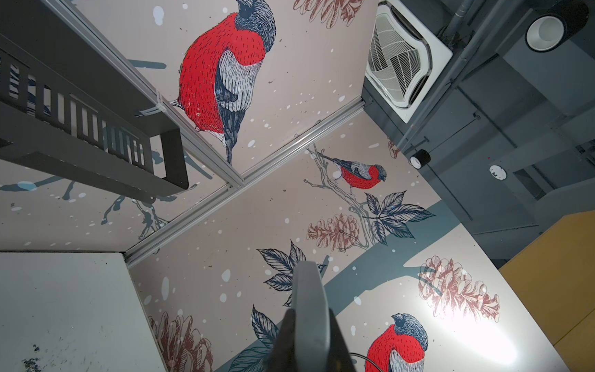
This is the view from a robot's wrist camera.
How far is it from point column 553, row 282 over to point column 229, row 287 in metres? A straight line from point column 553, row 282 to point column 229, row 287 would be 1.45 metres long.
How far is it from point column 430, row 198 over to point column 258, row 194 in metres? A straight line from point column 430, row 198 to point column 258, row 194 would be 0.57 metres long.
How far is it from point column 36, row 126 over to point column 322, row 322 in metres? A straight line from point column 36, row 126 to point column 322, row 322 would be 0.25 metres long.
Work out how far point column 466, row 340 is from the camera's viewpoint. Give it in metres. The depth at point column 466, row 340 is 0.63 metres.
Between point column 322, row 322 and point column 36, row 126, which is further from where the shot was taken? Looking at point column 36, row 126 and point column 322, row 322, the one further back is point column 36, row 126.
